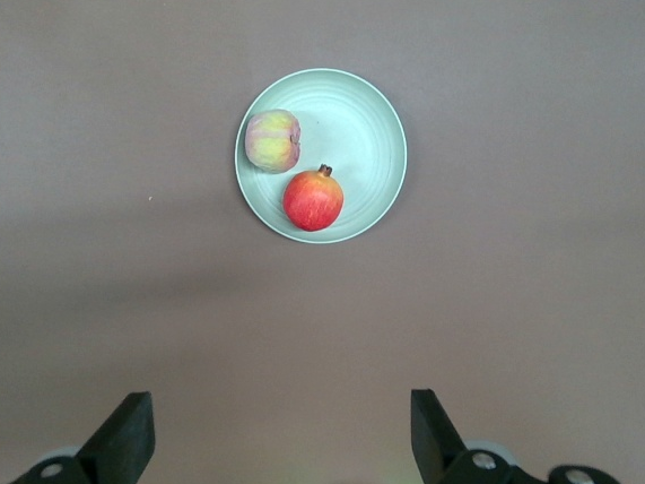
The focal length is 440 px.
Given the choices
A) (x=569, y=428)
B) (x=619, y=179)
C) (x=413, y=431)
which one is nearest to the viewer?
(x=413, y=431)

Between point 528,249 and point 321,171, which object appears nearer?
point 321,171

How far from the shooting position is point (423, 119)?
1.940ft

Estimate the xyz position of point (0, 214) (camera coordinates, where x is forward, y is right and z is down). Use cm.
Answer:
(57.8, -43.8, -3.8)

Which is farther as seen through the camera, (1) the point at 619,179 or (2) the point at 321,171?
(1) the point at 619,179

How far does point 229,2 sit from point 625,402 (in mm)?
837

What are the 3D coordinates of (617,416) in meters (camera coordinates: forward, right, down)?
(0.714, 0.476, 0.282)

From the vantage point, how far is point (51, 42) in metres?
0.537

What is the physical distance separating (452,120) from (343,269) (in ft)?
0.830

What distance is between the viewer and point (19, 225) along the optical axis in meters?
0.583

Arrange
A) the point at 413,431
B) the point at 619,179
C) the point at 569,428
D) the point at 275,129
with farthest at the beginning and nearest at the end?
the point at 569,428
the point at 619,179
the point at 275,129
the point at 413,431

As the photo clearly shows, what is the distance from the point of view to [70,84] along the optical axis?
0.549m

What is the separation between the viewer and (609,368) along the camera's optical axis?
694mm

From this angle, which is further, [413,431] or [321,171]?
[321,171]

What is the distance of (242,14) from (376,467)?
2.284ft

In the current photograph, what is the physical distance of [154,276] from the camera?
2.006ft

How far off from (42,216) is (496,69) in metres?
0.644

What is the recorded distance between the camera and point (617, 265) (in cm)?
65.6

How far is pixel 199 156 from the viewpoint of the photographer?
58.1 centimetres

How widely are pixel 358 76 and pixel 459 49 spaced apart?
0.449ft

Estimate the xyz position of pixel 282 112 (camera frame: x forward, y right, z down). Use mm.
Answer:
(527, -48, -157)

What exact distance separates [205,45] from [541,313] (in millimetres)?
611

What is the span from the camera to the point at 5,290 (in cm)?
60.0
